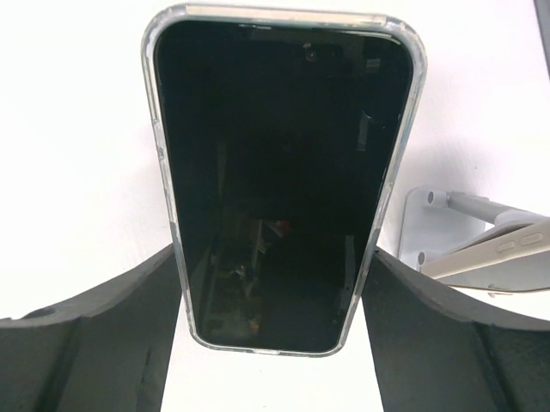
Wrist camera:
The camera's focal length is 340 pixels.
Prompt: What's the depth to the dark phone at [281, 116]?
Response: Around 96 mm.

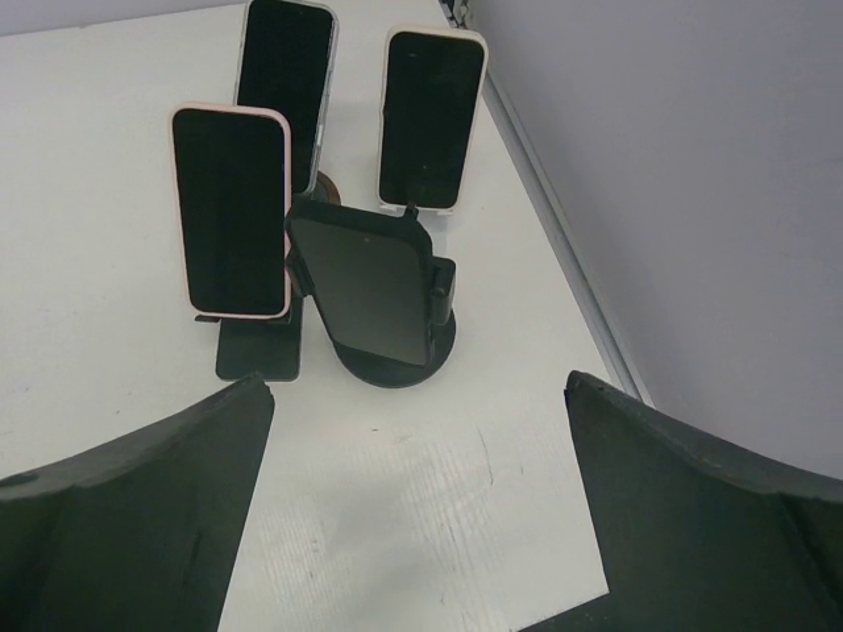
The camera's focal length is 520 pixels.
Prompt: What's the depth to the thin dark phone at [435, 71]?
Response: Around 373 mm.

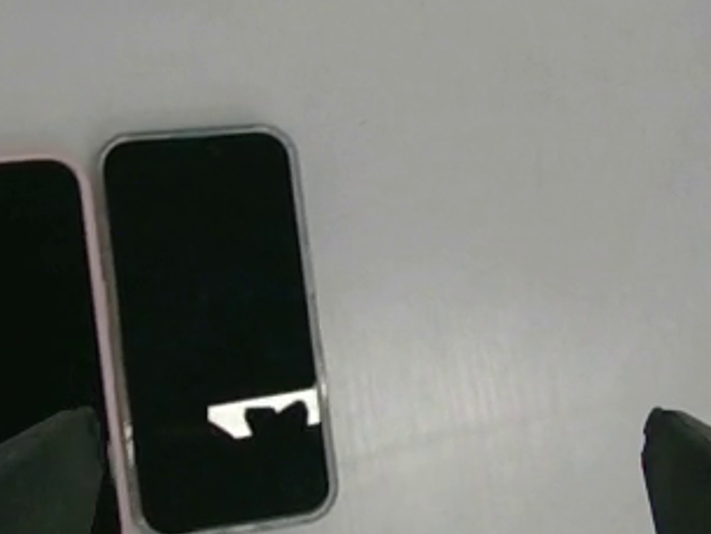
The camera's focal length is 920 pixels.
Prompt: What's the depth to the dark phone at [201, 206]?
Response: Around 342 mm.

